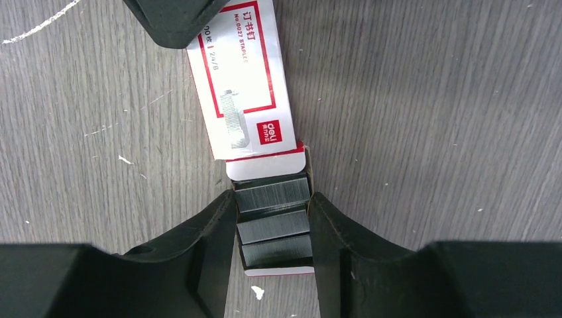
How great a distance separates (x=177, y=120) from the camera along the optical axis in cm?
14.0

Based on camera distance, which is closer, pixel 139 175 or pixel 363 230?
pixel 363 230

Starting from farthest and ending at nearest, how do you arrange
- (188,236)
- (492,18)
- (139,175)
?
(139,175) → (492,18) → (188,236)

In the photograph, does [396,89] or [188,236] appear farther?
[396,89]

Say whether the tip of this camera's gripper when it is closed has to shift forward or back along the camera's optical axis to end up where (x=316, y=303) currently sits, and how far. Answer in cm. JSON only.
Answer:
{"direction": "forward", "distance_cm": 2.2}

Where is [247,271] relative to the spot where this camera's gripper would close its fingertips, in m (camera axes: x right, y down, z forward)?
(-0.013, 0.040, 0.003)

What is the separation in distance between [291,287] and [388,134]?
103mm

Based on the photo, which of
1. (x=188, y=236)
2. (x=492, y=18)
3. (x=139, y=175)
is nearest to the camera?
(x=188, y=236)

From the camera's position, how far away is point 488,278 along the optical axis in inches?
1.24

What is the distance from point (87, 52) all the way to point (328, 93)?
113 mm

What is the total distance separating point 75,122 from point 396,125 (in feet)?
0.517

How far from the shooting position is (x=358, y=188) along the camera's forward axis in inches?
5.82

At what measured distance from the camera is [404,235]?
0.156 metres

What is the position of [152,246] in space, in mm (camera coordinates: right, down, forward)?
(-34, 23, 77)

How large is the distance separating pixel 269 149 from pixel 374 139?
2.03 inches

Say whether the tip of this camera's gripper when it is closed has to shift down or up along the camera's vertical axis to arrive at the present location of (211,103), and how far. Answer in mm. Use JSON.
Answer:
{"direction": "up", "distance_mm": 44}

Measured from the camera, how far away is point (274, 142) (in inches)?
5.16

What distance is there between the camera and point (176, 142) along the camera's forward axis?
0.470 ft

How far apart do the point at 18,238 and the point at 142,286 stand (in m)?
0.170

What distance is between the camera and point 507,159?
14.1cm

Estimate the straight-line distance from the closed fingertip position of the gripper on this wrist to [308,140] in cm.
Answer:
3.5

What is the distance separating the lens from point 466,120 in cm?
13.6

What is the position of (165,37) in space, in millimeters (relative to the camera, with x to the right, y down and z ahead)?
(-41, -46, 104)

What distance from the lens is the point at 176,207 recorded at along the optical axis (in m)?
0.154

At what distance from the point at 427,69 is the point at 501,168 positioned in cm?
6.5

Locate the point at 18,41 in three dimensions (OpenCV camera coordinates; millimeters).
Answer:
(-119, -56, 130)

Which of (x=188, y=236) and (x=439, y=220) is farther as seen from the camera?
(x=439, y=220)
